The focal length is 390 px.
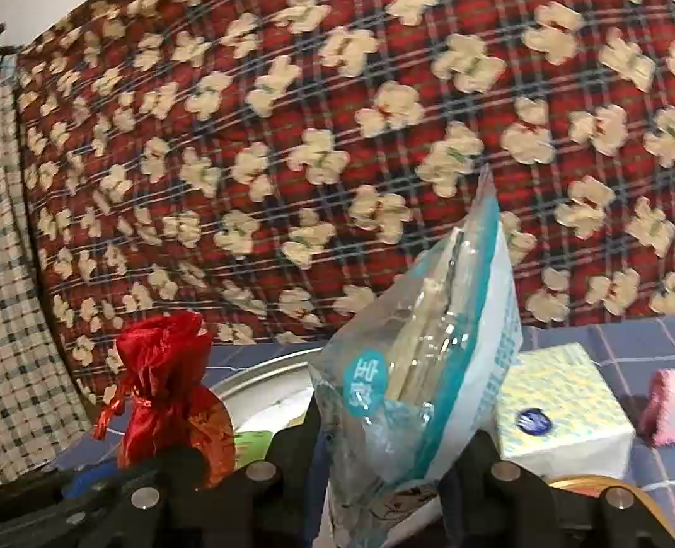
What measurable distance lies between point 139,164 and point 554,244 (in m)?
0.627

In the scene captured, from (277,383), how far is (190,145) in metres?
0.365

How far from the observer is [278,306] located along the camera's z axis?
56.8 centimetres

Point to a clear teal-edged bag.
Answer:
(425, 366)

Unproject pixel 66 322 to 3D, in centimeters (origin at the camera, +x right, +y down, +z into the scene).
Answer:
(-66.8, 10.4, 77.3)

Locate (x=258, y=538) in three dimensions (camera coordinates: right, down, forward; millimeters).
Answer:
(-17, 50, 61)

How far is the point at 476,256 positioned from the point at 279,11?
1.710 feet

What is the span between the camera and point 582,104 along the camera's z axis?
0.339 metres

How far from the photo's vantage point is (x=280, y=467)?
0.258ft

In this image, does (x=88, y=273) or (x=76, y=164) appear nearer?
(x=76, y=164)

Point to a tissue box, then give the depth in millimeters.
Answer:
(562, 405), 220 millimeters

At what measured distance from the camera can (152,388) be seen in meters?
0.124

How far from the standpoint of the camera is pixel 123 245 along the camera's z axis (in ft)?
2.259

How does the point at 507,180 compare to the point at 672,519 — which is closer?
the point at 672,519

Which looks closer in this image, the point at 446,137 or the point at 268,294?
the point at 446,137

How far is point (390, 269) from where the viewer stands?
47.9cm

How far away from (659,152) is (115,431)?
0.757 meters

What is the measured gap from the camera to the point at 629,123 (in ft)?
1.066

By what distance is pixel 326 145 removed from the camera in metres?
0.449
